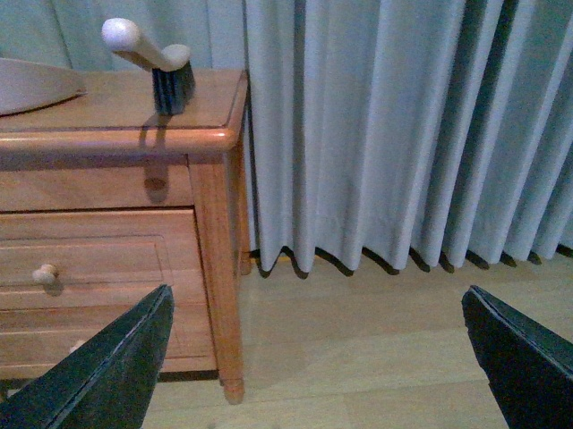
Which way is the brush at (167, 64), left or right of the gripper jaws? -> I'd say left.
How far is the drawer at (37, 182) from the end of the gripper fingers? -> 16.6 in.
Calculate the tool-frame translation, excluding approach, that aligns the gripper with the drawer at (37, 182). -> It's 11.4 in to the left and 3.7 in down.
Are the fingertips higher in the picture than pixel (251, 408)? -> Yes.
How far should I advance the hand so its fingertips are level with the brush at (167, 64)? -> The brush at (167, 64) is 13.5 in ahead.
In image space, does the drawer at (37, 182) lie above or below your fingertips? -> In the camera image, the drawer at (37, 182) is above the fingertips.
